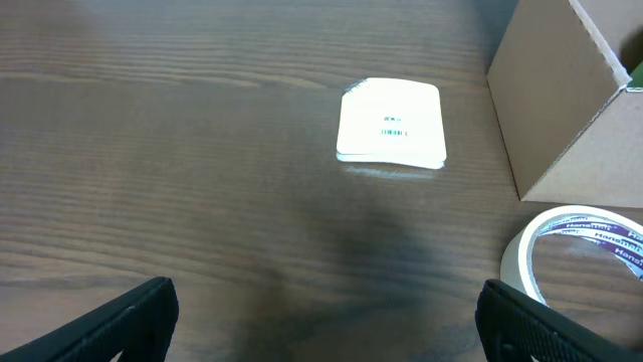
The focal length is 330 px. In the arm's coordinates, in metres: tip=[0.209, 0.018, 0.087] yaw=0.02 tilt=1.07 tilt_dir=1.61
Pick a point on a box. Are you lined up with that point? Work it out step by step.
Box: at (568, 105)
Going straight down, the gripper lands at: (326, 349)
Offset right in the picture ≈ 0.132 m
Offset up in the picture ≈ 0.109 m
Picture right, in the arm's axes = (cos(yaw), sin(yaw)) = (cos(0.02), sin(0.02)) = (1.000, 0.020)
Picture up, in the arm's axes = (-sin(yaw), cos(yaw)) = (-0.020, 1.000)
Move = offset right · picture right + offset up · picture up = 0.132 · (1.000, 0.020) + 0.109 · (-0.020, 1.000) = (0.130, 0.112) m
Target = tip + move = (0.209, 0.018) + (0.130, 0.112) = (0.339, 0.130) m
Length of the move = √(0.130² + 0.112²) = 0.172 m
Lined up (within 0.02 m)? 0.172 ≥ 0.02, so no
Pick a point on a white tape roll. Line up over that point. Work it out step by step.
White tape roll: at (590, 222)
Going straight down, the gripper lands at: (326, 349)
Offset right in the picture ≈ 0.156 m
Offset up in the picture ≈ 0.065 m
Picture right, in the arm's axes = (cos(yaw), sin(yaw)) = (cos(0.02), sin(0.02)) = (1.000, 0.020)
Picture up, in the arm's axes = (-sin(yaw), cos(yaw)) = (-0.020, 1.000)
Move = offset right · picture right + offset up · picture up = 0.156 · (1.000, 0.020) + 0.065 · (-0.020, 1.000) = (0.155, 0.068) m
Target = tip + move = (0.209, 0.018) + (0.155, 0.068) = (0.364, 0.086) m
Length of the move = √(0.155² + 0.068²) = 0.169 m
Lined up to begin with (within 0.02 m)? 0.169 ≥ 0.02, so no
